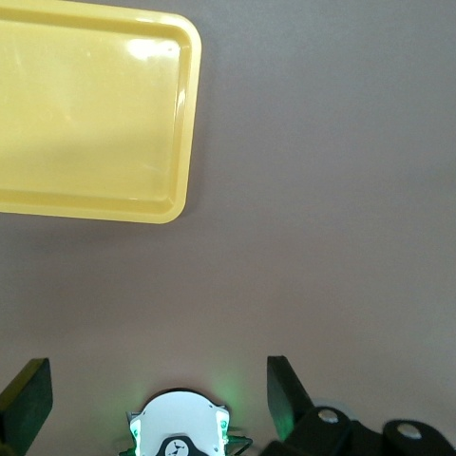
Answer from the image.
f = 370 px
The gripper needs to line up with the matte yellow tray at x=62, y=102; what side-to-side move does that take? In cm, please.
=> Left 15 cm
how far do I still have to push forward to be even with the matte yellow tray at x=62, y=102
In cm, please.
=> 35 cm
